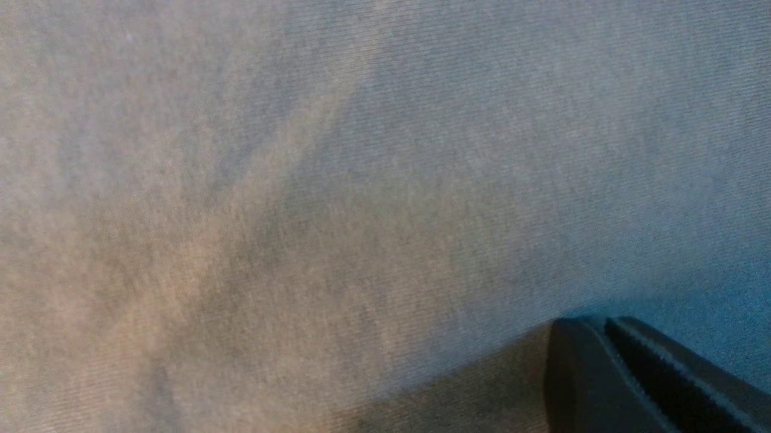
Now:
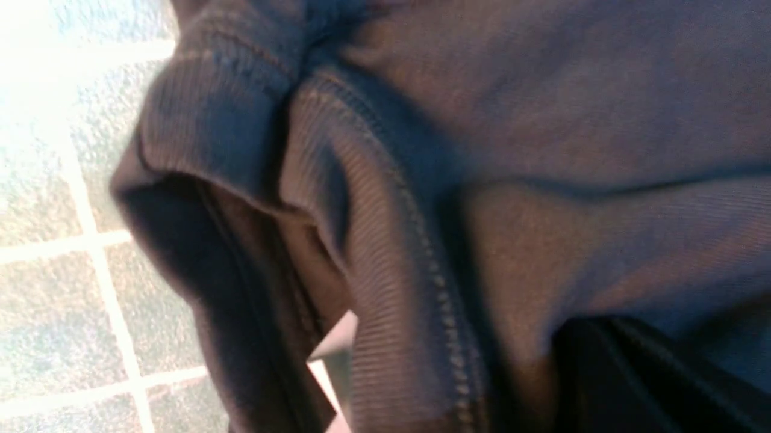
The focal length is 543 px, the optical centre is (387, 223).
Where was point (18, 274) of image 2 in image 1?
out of view
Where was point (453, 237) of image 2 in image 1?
out of view
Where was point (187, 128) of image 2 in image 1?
out of view
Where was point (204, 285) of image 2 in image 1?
out of view
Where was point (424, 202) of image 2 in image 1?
out of view
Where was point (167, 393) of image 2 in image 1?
out of view
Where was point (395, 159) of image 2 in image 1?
out of view
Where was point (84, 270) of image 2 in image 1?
out of view
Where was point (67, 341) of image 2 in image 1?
out of view
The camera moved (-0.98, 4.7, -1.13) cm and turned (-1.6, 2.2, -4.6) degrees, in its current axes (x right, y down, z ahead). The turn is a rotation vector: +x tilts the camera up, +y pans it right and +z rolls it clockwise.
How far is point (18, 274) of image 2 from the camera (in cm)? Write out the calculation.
In image 1: out of view, so can't triangulate
Estimated depth: about 12.9 cm
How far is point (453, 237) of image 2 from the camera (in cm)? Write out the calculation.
In image 1: out of view, so can't triangulate
Estimated depth: about 10.4 cm
